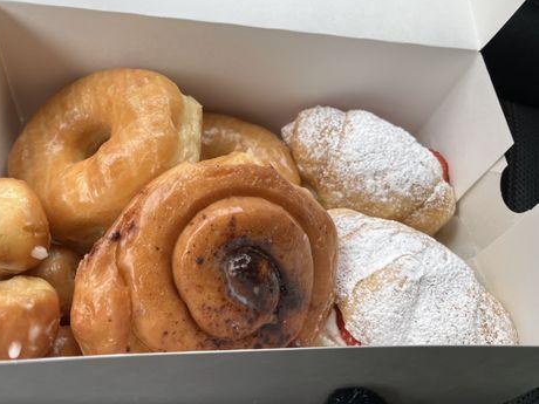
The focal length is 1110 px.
Input: Which one is less deep in the scene, the glazed donut @ (209, 266) or the point at (441, 74)?
Options: the glazed donut @ (209, 266) | the point at (441, 74)
Output: the glazed donut @ (209, 266)
Input: What depth does the camera see the point at (184, 137) at?
Options: 24.9 cm | 53.9 cm
Output: 53.9 cm
Input: Estimate how far the powdered sugar donut @ (407, 289) lies from the point at (184, 137) in the physical scene.
Options: 21.9 cm | 12.8 cm
Output: 12.8 cm
Input: how far away is the point at (370, 179) from the glazed donut @ (209, 266)
Options: 26.5 cm | 18.3 cm | 8.8 cm | 12.7 cm
Output: 12.7 cm
Input: Please compute the straight-line distance between the point at (88, 57) and the point at (441, 74).
Options: 63.7 cm | 34.2 cm | 119.0 cm | 18.3 cm
Output: 18.3 cm
Input: Give me the depth of the powdered sugar donut @ (407, 289).
Options: 24.8 cm | 50.7 cm
Output: 50.7 cm
